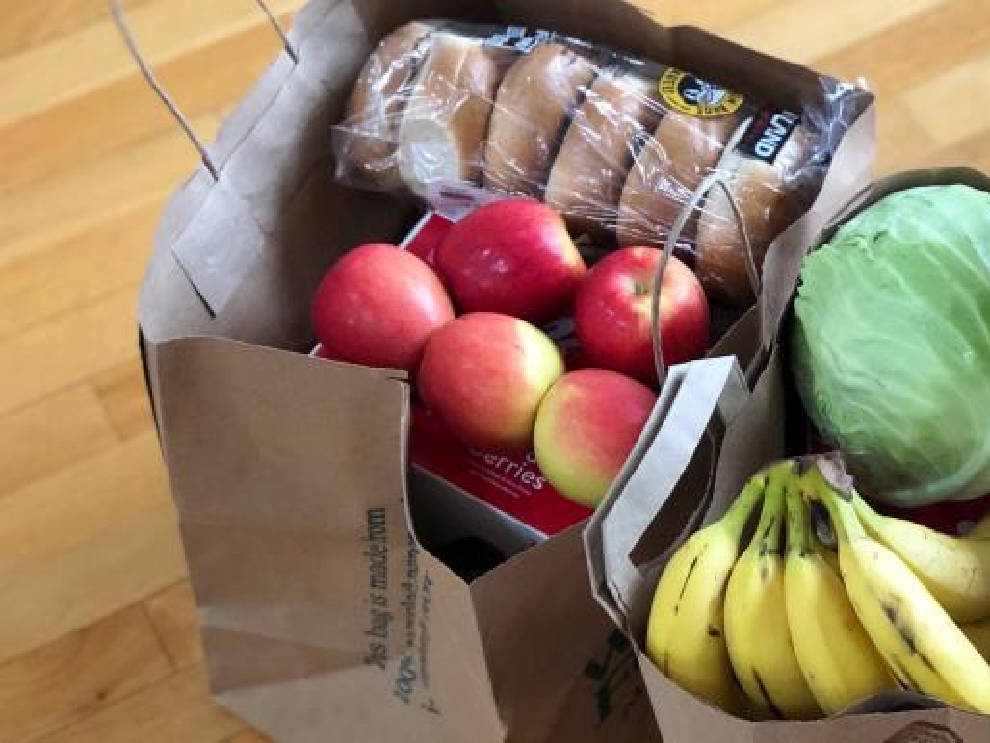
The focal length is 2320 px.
### Could you tell me whether the packaged loaf of bread at (592,141) would fit into a gap 0.06 metres wide?
A. Yes
B. No
B. No

### how long the packaged loaf of bread at (592,141) is?
A. 0.54 metres
B. 0.27 metres
C. 0.14 metres
D. 0.07 metres
B. 0.27 metres

### Who's closer to the camera, the packaged loaf of bread at (592,141) or the green cabbage?
A. the packaged loaf of bread
B. the green cabbage
B. the green cabbage

### Is the pile of red apples farther from the camera than the bunch of bananas, or is it the other way around?
A. the bunch of bananas
B. the pile of red apples
B. the pile of red apples

